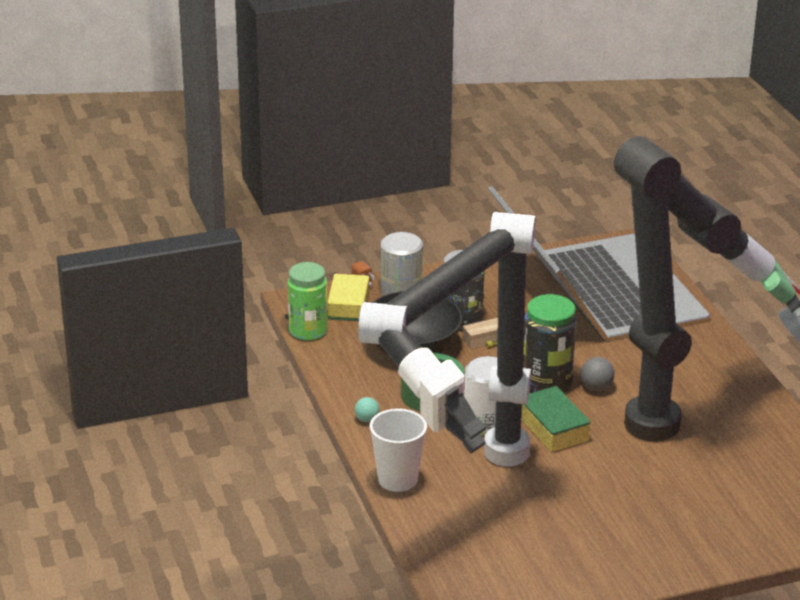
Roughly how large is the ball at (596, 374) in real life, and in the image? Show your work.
True span ≈ 5.6 cm
Endpoints: (580, 374), (614, 374)
Apparent span = 614 − 580 = 34 px
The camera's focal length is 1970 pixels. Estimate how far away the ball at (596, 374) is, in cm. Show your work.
Depth = focal length × true span ÷ apparent span = 1970 × 5.6 ÷ 34 = 324.5 cm
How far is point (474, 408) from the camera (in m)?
3.136
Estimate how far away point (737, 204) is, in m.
5.668
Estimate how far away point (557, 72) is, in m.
6.316
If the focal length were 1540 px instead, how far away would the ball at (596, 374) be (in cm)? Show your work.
Depth = focal length × true span ÷ apparent span = 1540 × 5.6 ÷ 34 = 253.6 cm
